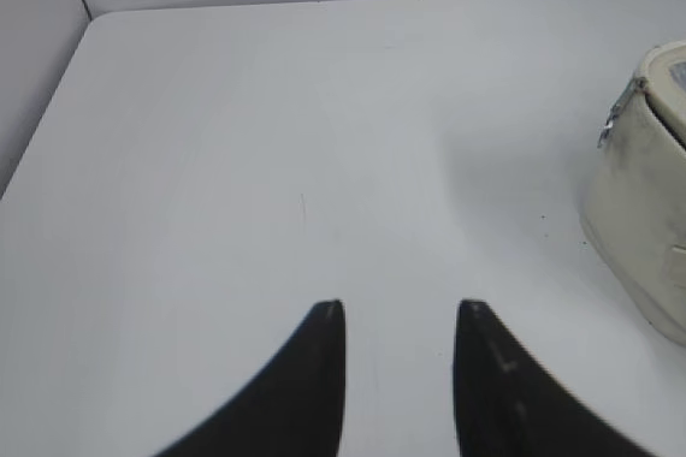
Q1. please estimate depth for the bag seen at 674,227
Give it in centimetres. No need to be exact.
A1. 35 centimetres.

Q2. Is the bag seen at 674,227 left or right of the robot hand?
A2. Right.

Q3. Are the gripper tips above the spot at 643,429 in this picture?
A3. Yes.

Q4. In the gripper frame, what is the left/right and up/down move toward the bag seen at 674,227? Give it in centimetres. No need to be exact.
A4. 17 centimetres right, 8 centimetres down.

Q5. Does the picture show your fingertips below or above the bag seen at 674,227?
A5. Below.

